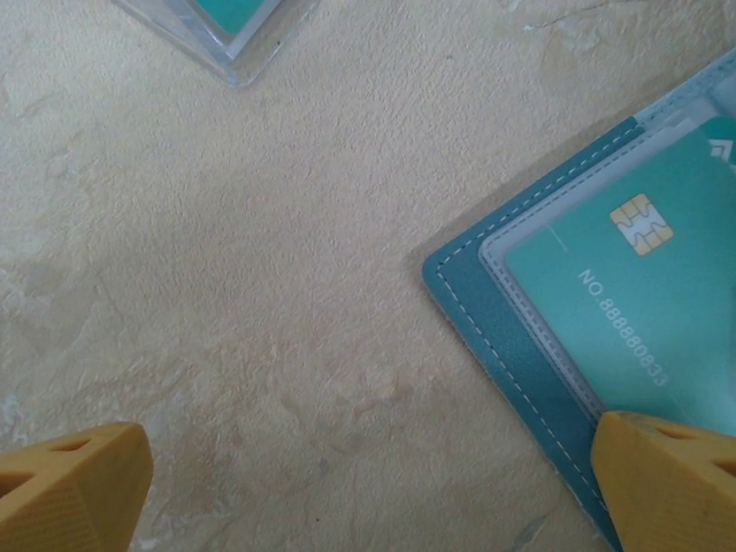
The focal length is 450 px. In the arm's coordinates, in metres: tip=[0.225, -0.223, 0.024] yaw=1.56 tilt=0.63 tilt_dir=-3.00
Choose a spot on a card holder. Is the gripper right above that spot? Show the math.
Card holder: at (472, 281)
Where the gripper would land: (372, 428)
Offset right in the picture ≈ 0.023 m
Offset up in the picture ≈ 0.032 m
Picture right, in the arm's axes = (cos(yaw), sin(yaw)) = (cos(1.56), sin(1.56)) = (0.011, 1.000)
Picture up, in the arm's axes = (-sin(yaw), cos(yaw)) = (-1.000, 0.011)
Move = offset right × picture right + offset up × picture up = 0.023 × (0.011, 1.000) + 0.032 × (-1.000, 0.011) = (-0.032, 0.023) m
Target = tip + move = (0.225, -0.223) + (-0.032, 0.023) = (0.193, -0.200) m
Length of the move = √((-0.032)² + 0.023²) = 0.039 m
Lined up (within 0.02 m)? 0.039 ≥ 0.02, so no
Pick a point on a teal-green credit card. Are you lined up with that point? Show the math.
Teal-green credit card: at (627, 276)
Where the gripper would land: (372, 428)
Offset right in the picture ≈ 0.055 m
Offset up in the picture ≈ 0.033 m
Picture right, in the arm's axes = (cos(yaw), sin(yaw)) = (cos(1.56), sin(1.56)) = (0.011, 1.000)
Picture up, in the arm's axes = (-sin(yaw), cos(yaw)) = (-1.000, 0.011)
Move = offset right × picture right + offset up × picture up = 0.055 × (0.011, 1.000) + 0.033 × (-1.000, 0.011) = (-0.032, 0.055) m
Target = tip + move = (0.225, -0.223) + (-0.032, 0.055) = (0.193, -0.168) m
Length of the move = √((-0.032)² + 0.055²) = 0.064 m
Lined up (within 0.02 m)? 0.064 ≥ 0.02, so no
